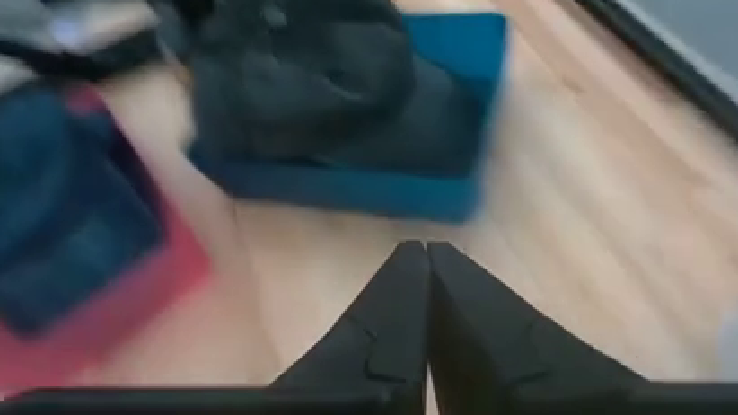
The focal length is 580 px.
Between point (413, 381) and the denim hat located at (36, 209), the nearer to the camera turns out to be point (413, 381).
The denim hat located at (36, 209) and the grey hat located at (306, 65) sit about 24 cm from each other.
The Euclidean distance from point (279, 282) to point (228, 300) measures 4 cm.
The grey hat located at (306, 65) lies at roughly 43 cm from the camera.
The distance between the lens and point (171, 378) is 45 cm.
